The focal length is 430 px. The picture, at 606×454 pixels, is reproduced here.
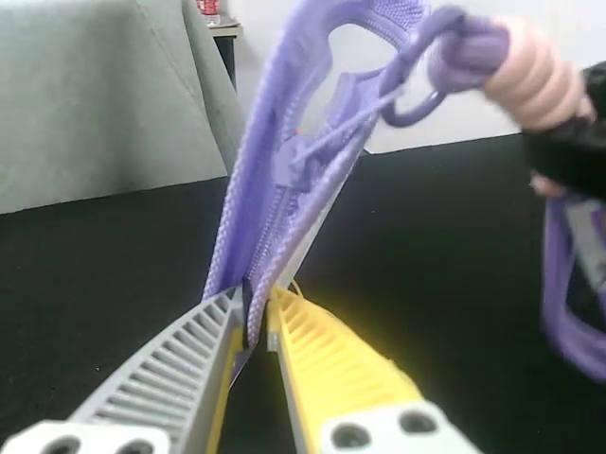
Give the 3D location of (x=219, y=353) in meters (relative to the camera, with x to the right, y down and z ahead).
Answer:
(-0.017, 0.031, 0.101)

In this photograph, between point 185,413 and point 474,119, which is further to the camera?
point 474,119

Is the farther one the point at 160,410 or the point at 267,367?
the point at 267,367

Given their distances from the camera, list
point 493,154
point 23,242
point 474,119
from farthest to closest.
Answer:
point 474,119 → point 493,154 → point 23,242

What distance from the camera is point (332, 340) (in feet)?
0.339

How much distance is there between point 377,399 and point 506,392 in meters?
0.222

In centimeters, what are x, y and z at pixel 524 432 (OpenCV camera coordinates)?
(12.7, 11.7, 23.7)

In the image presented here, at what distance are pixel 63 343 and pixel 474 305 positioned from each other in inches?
11.56

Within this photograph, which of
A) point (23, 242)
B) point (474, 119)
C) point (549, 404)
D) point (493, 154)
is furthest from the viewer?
point (474, 119)

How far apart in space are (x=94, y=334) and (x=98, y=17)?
0.304 m

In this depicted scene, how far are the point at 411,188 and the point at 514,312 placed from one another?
0.207 m

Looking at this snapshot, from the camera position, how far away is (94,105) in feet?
1.443

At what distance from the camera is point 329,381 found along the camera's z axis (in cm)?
9.0

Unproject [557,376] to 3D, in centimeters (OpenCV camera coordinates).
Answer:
(16.5, 9.7, 26.9)

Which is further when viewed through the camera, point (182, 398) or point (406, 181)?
point (406, 181)

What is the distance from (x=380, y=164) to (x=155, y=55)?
294 millimetres

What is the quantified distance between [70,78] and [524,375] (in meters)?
0.455

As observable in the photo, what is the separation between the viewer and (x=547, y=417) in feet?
0.804

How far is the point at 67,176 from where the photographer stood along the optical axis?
456mm

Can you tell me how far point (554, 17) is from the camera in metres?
0.780

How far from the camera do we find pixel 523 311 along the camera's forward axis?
0.321 meters

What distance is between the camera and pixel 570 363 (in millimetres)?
279

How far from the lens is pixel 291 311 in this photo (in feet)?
0.384
